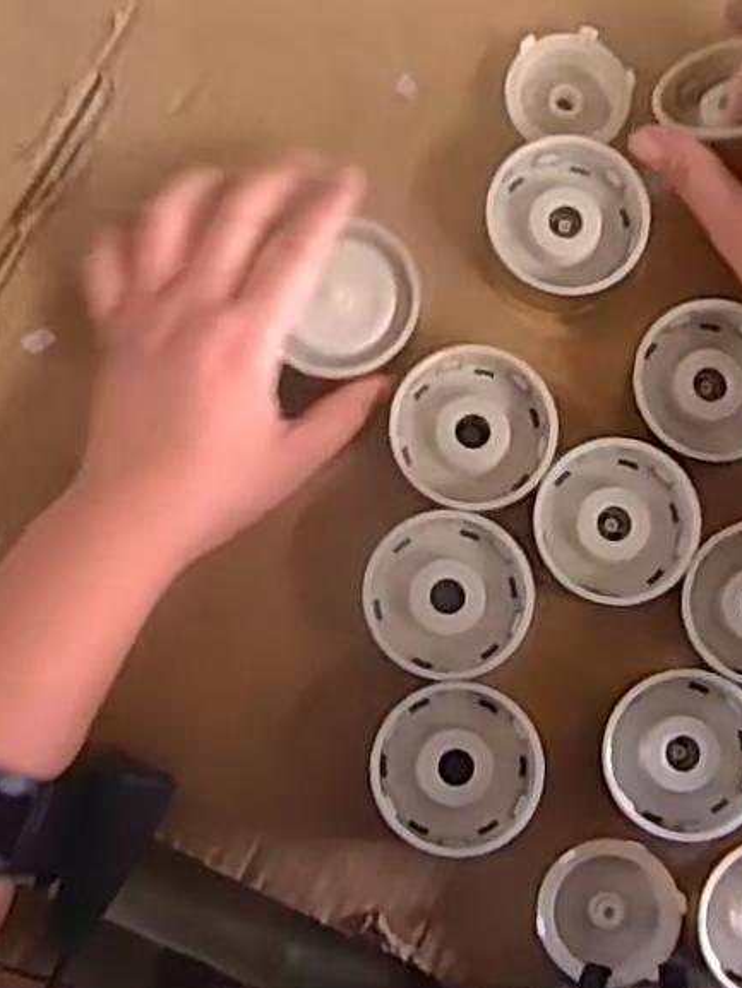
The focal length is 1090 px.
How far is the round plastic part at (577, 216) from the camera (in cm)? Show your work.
Edges: (483, 216), (651, 216)
Real span ≈ 7.3 cm
Span in the image = 651 - 483 = 168 px
Depth = focal length × real span / span in the image = 1090 × 7.3 / 168 = 47.4 cm
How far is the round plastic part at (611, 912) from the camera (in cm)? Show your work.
Edges: (535, 910), (687, 910)
Real span ≈ 6.3 cm
Span in the image = 687 - 535 = 152 px
Depth = focal length × real span / span in the image = 1090 × 6.3 / 152 = 45.2 cm
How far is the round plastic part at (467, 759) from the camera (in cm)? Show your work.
Edges: (368, 770), (545, 770)
Real span ≈ 7.2 cm
Span in the image = 545 - 368 = 177 px
Depth = focal length × real span / span in the image = 1090 × 7.2 / 177 = 44.3 cm
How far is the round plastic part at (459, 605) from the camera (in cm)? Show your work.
Edges: (361, 596), (535, 596)
Real span ≈ 7.2 cm
Span in the image = 535 - 361 = 174 px
Depth = focal length × real span / span in the image = 1090 × 7.2 / 174 = 45.1 cm
